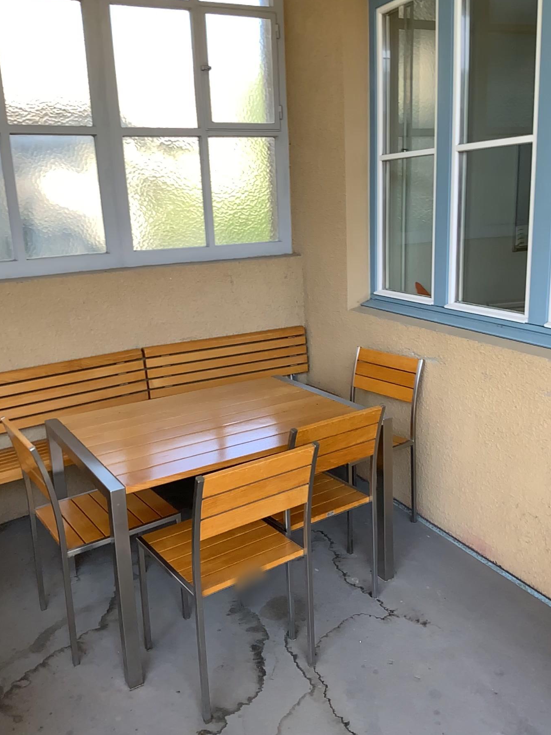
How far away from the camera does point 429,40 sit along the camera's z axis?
367 centimetres

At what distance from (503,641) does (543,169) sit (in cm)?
181

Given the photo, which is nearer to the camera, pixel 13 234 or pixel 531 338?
pixel 531 338

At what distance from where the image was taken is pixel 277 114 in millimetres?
4097

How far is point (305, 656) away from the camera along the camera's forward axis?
241cm

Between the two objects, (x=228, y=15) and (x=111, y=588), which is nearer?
(x=111, y=588)

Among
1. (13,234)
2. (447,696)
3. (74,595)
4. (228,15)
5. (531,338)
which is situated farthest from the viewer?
(228,15)

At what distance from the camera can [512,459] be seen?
9.04 feet

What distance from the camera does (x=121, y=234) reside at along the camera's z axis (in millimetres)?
3802

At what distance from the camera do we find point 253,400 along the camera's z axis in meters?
2.99

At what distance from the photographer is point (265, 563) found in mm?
2172

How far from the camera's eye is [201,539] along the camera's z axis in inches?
84.6

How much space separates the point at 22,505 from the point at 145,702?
1610 millimetres

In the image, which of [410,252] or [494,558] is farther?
[410,252]

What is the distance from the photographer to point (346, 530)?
3305 millimetres

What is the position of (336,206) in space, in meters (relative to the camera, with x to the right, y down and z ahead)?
(0.36, -0.93, 3.78)

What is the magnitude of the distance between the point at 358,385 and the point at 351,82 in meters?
1.63

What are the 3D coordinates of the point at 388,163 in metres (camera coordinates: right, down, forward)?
(0.65, -1.17, 3.72)

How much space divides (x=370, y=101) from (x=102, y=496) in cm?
247

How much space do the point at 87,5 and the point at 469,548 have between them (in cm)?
338

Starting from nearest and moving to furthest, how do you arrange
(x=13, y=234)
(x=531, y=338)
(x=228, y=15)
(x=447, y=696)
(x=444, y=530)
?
(x=447, y=696) < (x=531, y=338) < (x=444, y=530) < (x=13, y=234) < (x=228, y=15)

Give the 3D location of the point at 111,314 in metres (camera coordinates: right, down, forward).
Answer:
(-0.93, -0.30, 3.74)

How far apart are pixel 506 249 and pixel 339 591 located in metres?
2.63
